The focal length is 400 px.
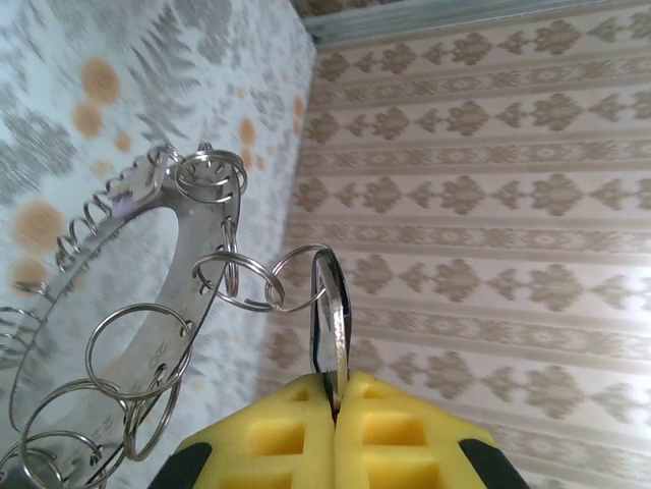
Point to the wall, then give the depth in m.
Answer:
[488, 203], 0.632 m

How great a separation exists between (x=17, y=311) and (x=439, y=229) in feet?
1.808

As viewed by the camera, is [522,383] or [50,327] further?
[522,383]

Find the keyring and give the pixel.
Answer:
[198, 234]

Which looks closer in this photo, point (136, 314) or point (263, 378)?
point (136, 314)

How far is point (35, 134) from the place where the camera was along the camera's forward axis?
0.317 m

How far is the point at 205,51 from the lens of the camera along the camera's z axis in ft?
1.630

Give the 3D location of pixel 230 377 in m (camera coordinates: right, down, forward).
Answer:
(-0.143, 0.194, 0.578)

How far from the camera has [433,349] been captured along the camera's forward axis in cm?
60.1

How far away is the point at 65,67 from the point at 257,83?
1.020 feet

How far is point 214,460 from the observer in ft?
0.197

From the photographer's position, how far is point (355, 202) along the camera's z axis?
2.352 ft

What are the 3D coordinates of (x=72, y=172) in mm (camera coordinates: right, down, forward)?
(-226, -63, 348)

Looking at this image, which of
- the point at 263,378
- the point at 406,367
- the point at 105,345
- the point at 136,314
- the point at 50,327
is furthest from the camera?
the point at 263,378

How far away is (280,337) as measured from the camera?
0.694m

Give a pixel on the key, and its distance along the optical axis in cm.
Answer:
(331, 316), 8.2 cm

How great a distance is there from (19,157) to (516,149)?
25.40 inches

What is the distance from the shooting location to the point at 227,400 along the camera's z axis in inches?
22.56

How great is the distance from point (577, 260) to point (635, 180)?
0.465ft

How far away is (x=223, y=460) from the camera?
6.0cm
